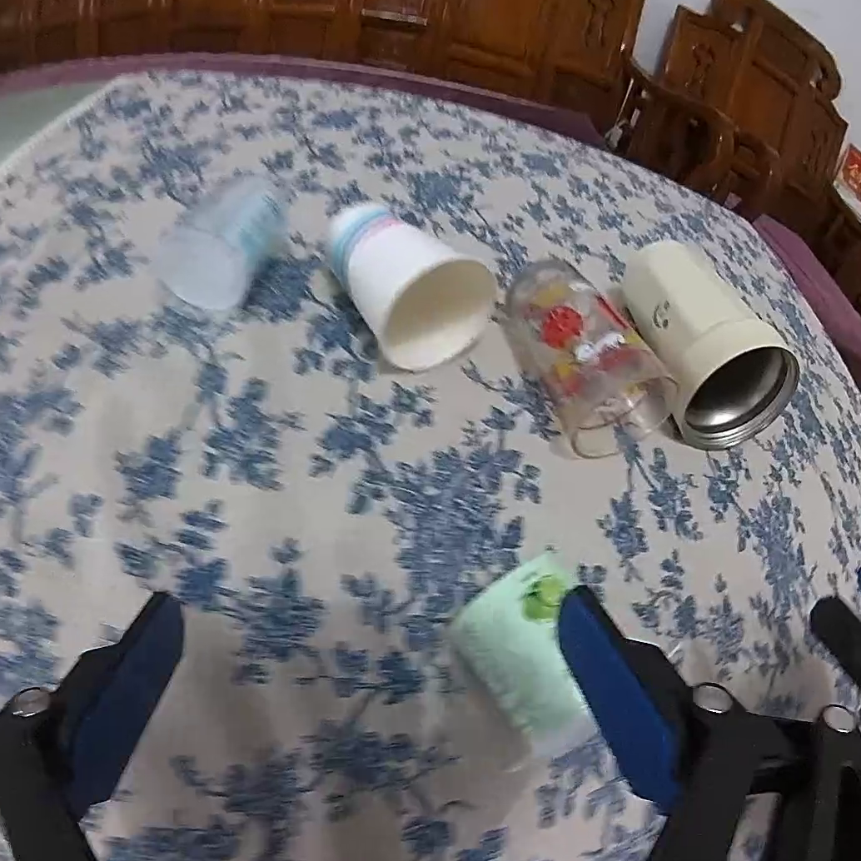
Q1. Give the depth of the white paper cup seen at column 425, row 301 relative to the camera.
1: 0.534 m 2: 1.174 m 3: 0.110 m 4: 0.243 m
A1. 4

Q2. Tell me how long the white paper cup seen at column 425, row 301 is, end to end.
1: 0.096 m 2: 0.168 m
A2. 1

Q3. Distance from the white paper cup seen at column 425, row 301 to the blue floral cloth seen at column 32, row 443?
1: 0.986 m 2: 2.160 m 3: 0.206 m 4: 0.451 m
A3. 3

